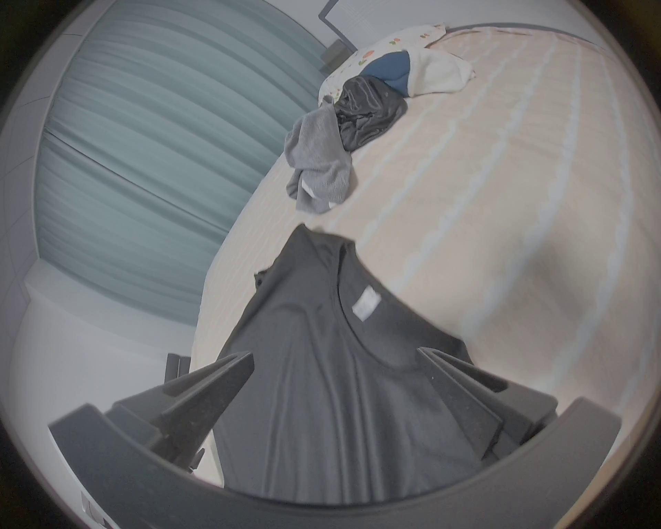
Relative to point (249, 269), point (205, 269) is further back by 43 in.
Out of point (201, 243) and point (178, 204), closest to the camera is point (178, 204).
Between point (173, 233) and point (205, 269), the distance is 19 in.
In the comparison between point (173, 233) and point (210, 289), the closer to the camera is point (210, 289).
Point (207, 128) appears at a camera distance of 36 in.
distance from point (249, 269) to point (178, 204) is roughly 51 in
